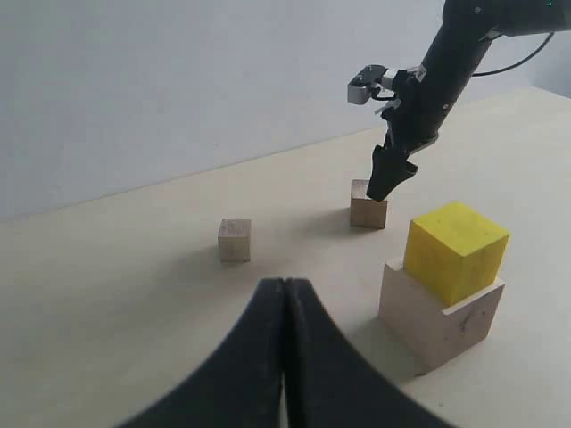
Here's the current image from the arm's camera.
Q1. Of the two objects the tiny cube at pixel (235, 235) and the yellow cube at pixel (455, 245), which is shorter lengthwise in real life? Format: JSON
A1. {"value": "tiny cube"}

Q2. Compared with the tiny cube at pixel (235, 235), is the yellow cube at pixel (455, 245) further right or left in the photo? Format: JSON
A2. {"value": "right"}

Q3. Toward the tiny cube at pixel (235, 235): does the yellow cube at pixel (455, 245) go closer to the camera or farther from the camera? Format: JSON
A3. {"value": "farther"}

